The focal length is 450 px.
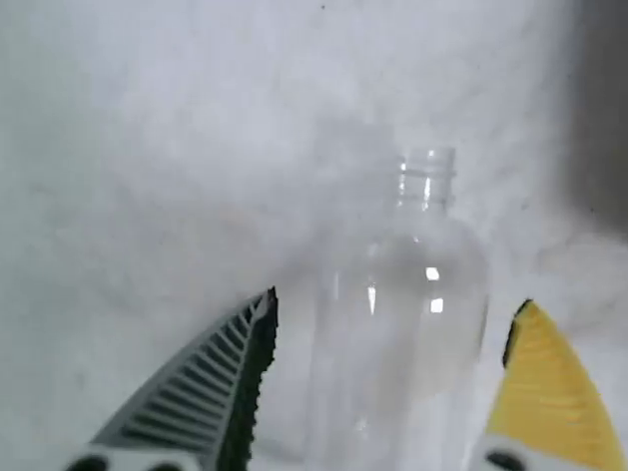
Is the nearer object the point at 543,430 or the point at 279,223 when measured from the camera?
the point at 543,430

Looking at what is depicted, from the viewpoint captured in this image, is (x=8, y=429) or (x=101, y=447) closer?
(x=101, y=447)

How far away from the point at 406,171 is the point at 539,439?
0.246ft

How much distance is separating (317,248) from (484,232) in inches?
1.93

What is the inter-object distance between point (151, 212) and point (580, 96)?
0.415 ft

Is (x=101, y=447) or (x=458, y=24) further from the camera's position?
(x=458, y=24)

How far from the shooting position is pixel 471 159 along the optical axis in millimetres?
128

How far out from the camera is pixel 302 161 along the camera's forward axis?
13.1 cm

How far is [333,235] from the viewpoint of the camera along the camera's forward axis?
133mm

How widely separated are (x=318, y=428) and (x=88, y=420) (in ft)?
0.245

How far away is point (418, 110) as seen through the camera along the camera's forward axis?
12.7cm

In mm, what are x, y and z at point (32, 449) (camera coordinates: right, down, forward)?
(-92, 70, 148)

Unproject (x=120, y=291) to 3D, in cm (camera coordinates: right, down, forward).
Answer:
(-5.9, 1.7, 13.9)

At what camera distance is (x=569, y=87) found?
0.124 meters

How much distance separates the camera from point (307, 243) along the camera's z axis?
0.134 meters

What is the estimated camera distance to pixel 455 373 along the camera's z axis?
0.130m

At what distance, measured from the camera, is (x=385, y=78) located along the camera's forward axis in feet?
0.414

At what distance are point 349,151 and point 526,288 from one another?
0.217 ft

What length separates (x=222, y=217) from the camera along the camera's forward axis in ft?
0.440

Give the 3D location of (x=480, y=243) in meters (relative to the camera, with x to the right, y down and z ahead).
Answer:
(0.049, 0.002, 0.132)

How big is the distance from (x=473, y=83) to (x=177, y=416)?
111 mm
